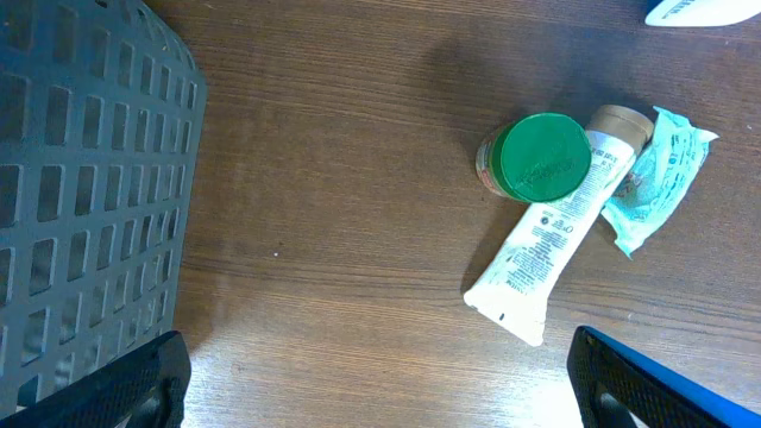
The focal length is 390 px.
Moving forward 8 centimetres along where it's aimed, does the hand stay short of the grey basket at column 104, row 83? Yes.
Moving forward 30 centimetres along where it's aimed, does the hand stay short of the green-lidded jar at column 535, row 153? No.
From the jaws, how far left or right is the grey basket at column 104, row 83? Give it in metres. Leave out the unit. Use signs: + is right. -0.147
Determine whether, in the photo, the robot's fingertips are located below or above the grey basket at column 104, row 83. Below.
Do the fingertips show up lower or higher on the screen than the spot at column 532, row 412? Higher.
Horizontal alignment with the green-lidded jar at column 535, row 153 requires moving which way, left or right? right
